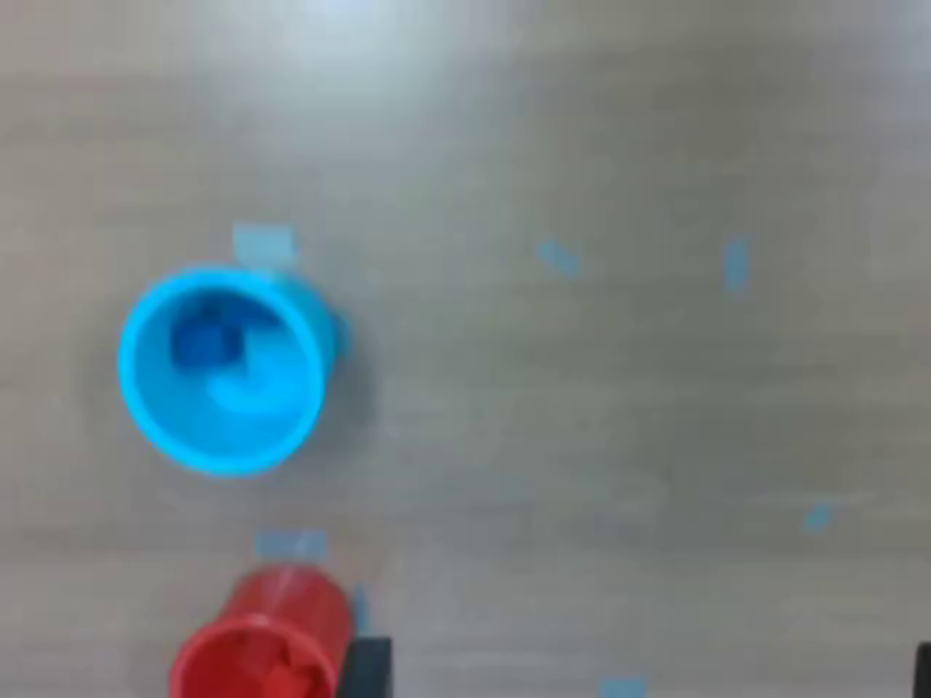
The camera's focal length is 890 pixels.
> Would a finger opening of 20 cm be too small for the light-blue cup near (230, 415)?
A) No B) Yes
A) No
> Tell me the move, in the camera's own directions (left/right, up/down, forward/back), that brings the light-blue cup near (230, 415) to where the red cup near (259, 658) is.
A) right: 1 cm, up: 15 cm, forward: 5 cm B) right: 1 cm, down: 15 cm, forward: 5 cm
B) right: 1 cm, down: 15 cm, forward: 5 cm
